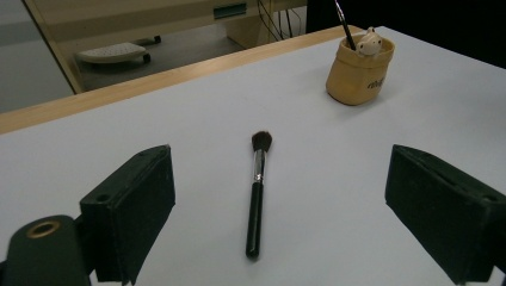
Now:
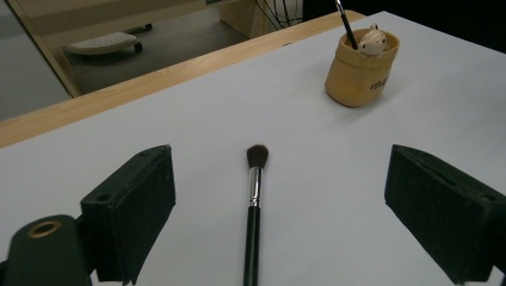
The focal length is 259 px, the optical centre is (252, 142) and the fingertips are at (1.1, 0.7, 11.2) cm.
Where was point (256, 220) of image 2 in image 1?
[259, 196]
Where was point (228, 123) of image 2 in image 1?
[234, 114]
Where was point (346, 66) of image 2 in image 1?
[346, 66]
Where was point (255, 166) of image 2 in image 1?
[260, 149]
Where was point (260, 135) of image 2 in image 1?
[264, 125]
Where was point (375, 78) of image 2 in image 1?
[372, 77]
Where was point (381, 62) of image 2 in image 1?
[377, 62]
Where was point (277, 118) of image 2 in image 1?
[280, 112]
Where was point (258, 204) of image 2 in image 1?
[261, 181]
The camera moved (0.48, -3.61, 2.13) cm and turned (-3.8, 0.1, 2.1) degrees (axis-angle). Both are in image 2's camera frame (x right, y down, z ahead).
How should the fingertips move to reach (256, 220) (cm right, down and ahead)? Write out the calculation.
Same point in image 1: (259, 196)
Lens distortion: small
With the camera's turn undone = (259, 196) rotated by (3.8, -0.1, -2.1) degrees = (260, 178)
Shift in y = 178 − 220 = -42 px
Pixels from centre = 178 − 142 = 36 px
Depth = (focal length × move down − pixels from centre × move ahead) ÷ shift = (259 × (-3.61) − 36 × 2.13) ÷ (-42) = (-934.99 − 76.68) ÷ (-42) = -1011.67 ÷ (-42) = 24.1 cm
Right of the camera = (x − centre x) × depth ÷ focal length = (256 − 252) × 24.1 ÷ 259 = 0.4 cm
Down from the camera = (y − centre y) × depth ÷ focal length = (220 − 142) × 24.1 ÷ 259 = 7.3 cm
Offset = (right, down, depth) − fingertips = (0.4, 7.3, 24.1) − (1.1, 0.7, 11.2) = (-0.7, 6.6, 12.9) cm
Would the fingertips close on that exact spot? no
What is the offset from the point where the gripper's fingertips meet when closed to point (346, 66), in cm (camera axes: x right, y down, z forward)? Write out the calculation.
Same point in image 1: (346, 66)
Lens distortion: small
With the camera's turn undone = (346, 66) rotated by (3.8, -0.1, -2.1) degrees = (344, 44)
Shift in y = 44 − 66 = -22 px
Pixels from centre = 44 − 142 = -98 px
Depth = (focal length × move down − pixels from centre × move ahead) ÷ shift = (259 × (-3.61) − (-98) × 2.13) ÷ (-22) = (-934.99 − (-208.74)) ÷ (-22) = -726.25 ÷ (-22) = 33.0 cm
Right of the camera ≈ 12.1 cm
Down from the camera ≈ -9.8 cm
Offset = (right, down, depth) − fingertips = (12.1, -9.8, 33.0) − (1.1, 0.7, 11.2) = (11.0, -10.5, 21.8) cm
Would the fingertips close on that exact spot? no
